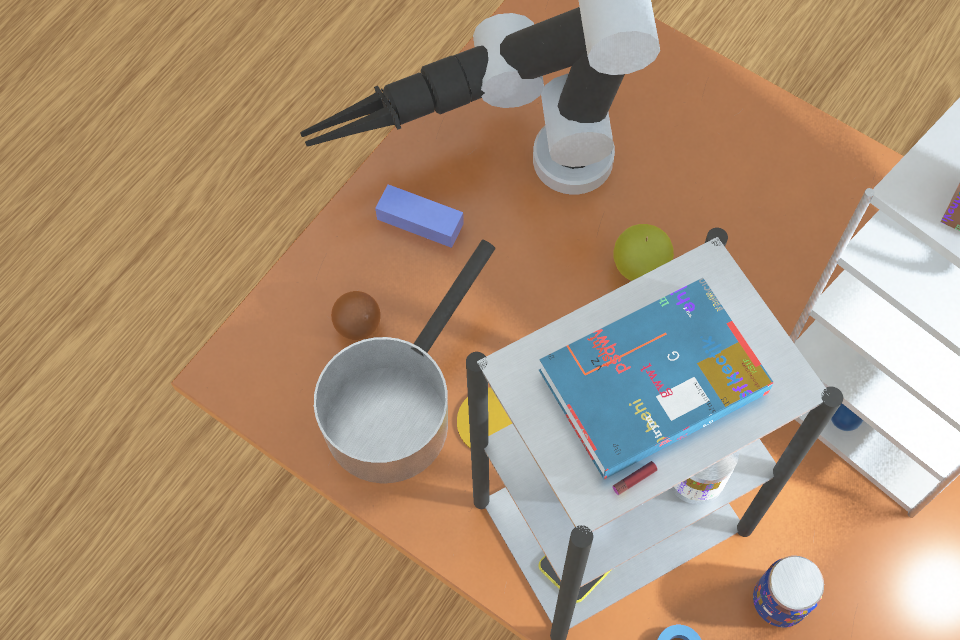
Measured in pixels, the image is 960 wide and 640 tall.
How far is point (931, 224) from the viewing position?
1.23 meters

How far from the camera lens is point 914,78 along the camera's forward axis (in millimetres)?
2775

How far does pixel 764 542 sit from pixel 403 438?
485 millimetres

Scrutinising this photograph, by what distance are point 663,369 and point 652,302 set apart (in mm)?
86

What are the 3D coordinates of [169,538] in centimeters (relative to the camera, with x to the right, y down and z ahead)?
(-57.0, 40.1, 237.8)

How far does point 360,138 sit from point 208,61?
39.2cm

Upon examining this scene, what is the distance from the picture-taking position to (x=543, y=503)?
1430 mm

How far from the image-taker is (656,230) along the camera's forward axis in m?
1.76

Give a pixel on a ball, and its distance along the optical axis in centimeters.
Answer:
[355, 315], 172.2 centimeters

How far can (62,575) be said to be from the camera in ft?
7.72

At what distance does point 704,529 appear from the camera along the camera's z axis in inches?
65.20

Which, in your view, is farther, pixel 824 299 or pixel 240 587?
pixel 240 587

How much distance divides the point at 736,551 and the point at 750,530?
39 mm

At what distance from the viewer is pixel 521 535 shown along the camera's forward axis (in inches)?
65.18

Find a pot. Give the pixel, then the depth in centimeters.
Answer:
[391, 396], 173.7 centimeters

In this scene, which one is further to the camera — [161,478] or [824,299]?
[161,478]

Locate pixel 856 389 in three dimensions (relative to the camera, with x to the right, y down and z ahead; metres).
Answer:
(0.460, 0.085, 1.583)

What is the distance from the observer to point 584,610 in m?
1.61

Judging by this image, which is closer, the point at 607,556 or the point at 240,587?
the point at 607,556
